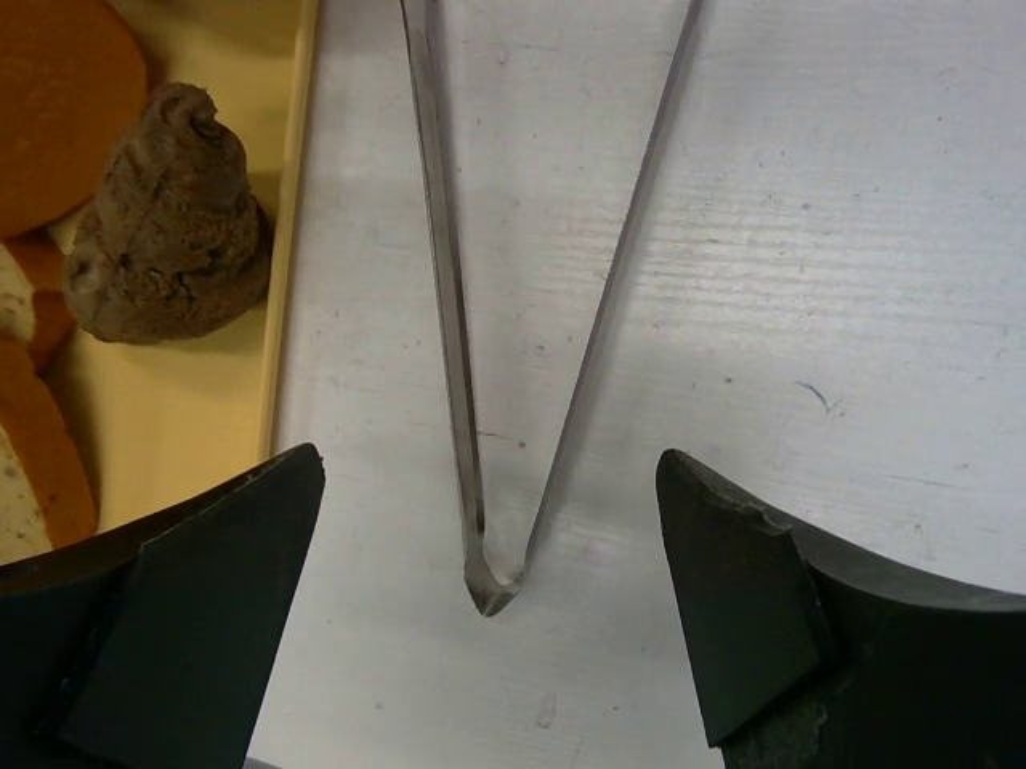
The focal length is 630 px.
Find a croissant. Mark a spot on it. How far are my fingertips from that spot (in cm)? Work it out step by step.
Where the fingertips would meet: pixel (486, 463), depth ≈ 14.9 cm
Croissant: pixel (169, 215), depth ≈ 17.6 cm
Ahead = object depth - fingertip depth = 17.6 - 14.9 = 2.7 cm
Right of the fingertips ≈ -9.1 cm
Down from the fingertips ≈ -6.7 cm
Total distance = √(ahead² + right² + down²) = √(2.7² + (-9.1)² + (-6.7)²) = 11.6 cm
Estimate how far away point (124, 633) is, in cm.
7.6
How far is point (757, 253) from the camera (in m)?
0.198
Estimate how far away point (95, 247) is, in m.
0.182
